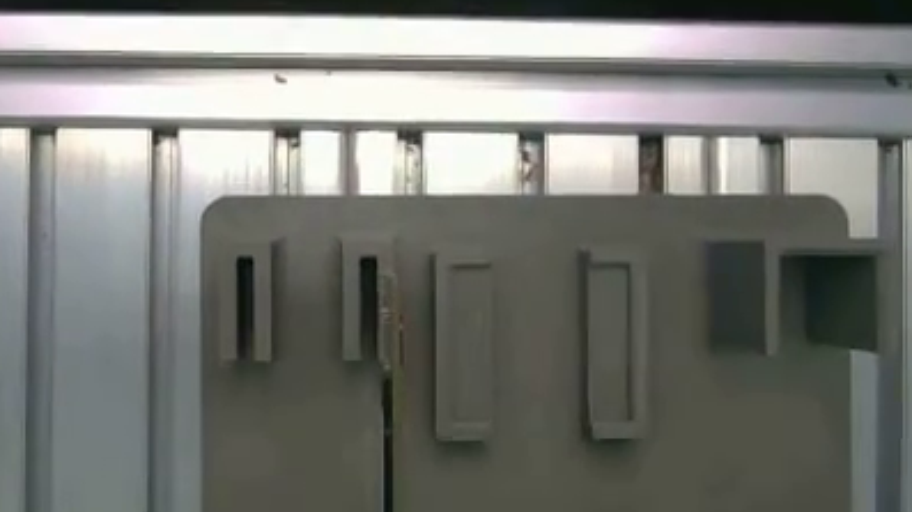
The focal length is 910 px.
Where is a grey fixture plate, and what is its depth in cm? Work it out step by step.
Position in the image: (625, 407)
Edge pixels: (205, 445), (848, 445)
Span in the image = 848 - 205 = 643 px
Real span ≈ 20.6 cm
Depth = focal length · real span / span in the image = 910 · 20.6 / 643 = 29.2 cm
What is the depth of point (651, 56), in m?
0.30
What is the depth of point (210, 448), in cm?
28.8
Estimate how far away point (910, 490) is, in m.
0.30
